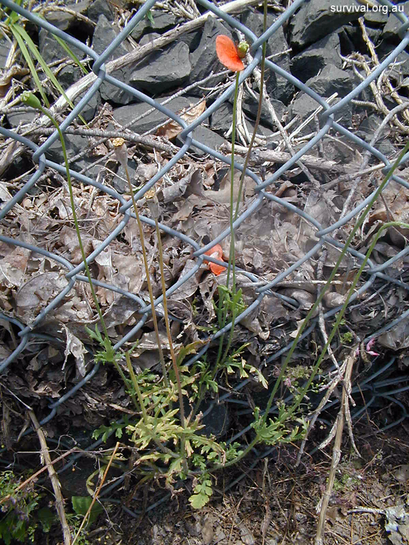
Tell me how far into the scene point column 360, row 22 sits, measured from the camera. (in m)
0.550 m

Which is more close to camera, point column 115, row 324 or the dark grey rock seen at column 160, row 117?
point column 115, row 324

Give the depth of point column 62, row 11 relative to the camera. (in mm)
514 mm

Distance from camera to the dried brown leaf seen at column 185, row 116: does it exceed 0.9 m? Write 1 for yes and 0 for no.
0

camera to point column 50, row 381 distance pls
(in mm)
361 mm

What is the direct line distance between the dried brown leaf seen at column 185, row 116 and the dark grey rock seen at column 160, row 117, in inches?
0.8 in

